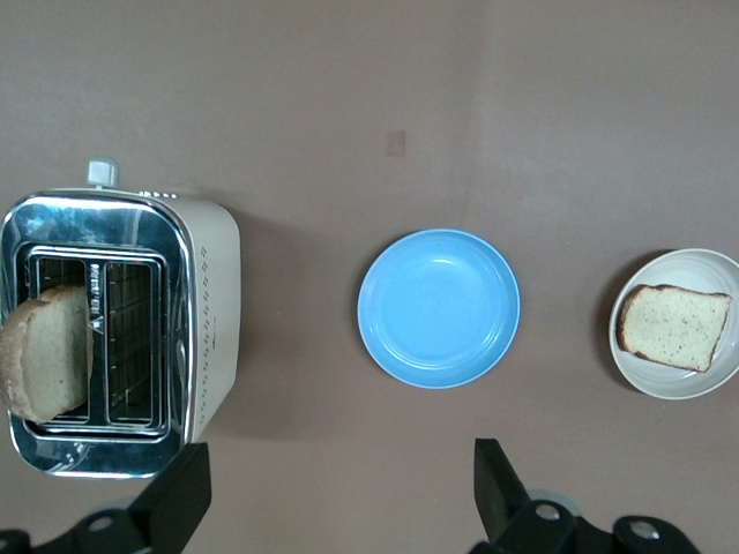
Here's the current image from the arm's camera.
Q1. What's the horizontal offset of the blue plate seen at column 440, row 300 from the tool tip in this view?
A1. 93mm right, approximately.

Q2. For alignment with the bread seen at column 44, row 335, how should the TCP move sideways and vertically in the tool frame?
A2. Shift 243mm left and 6mm up.

Q3. How far away from the fingertips is the toaster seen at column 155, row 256?
A3. Looks like 266mm.

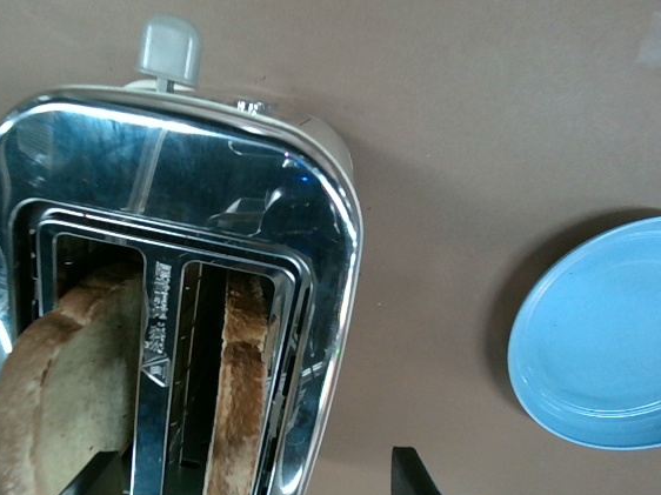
Q4. What's the horizontal offset of the blue plate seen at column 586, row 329 from the tool tip in this view?
A4. 244mm right, approximately.

Q5. For alignment with the bread seen at column 241, row 394, how should the TCP move sideways and vertically in the tool frame?
A5. Shift 6mm left and 24mm up.

Q6. How far away from the fingertips is the toaster?
A6. Looks like 104mm.

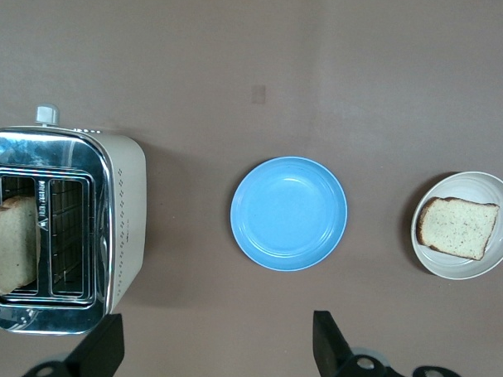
Q7. What's the horizontal offset of the blue plate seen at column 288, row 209 from the tool tip in this view?
A7. 93mm right, approximately.

Q8. For alignment with the toaster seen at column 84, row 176, how should the TCP move sideways and vertically in the tool frame?
A8. Shift 163mm left and 70mm up.

